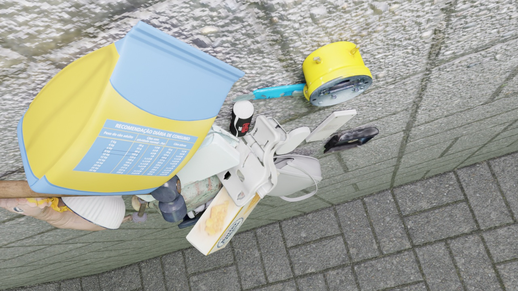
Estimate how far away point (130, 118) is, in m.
0.35
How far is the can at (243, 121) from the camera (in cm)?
57.4
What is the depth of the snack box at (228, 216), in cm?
75.7
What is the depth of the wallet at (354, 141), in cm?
88.7
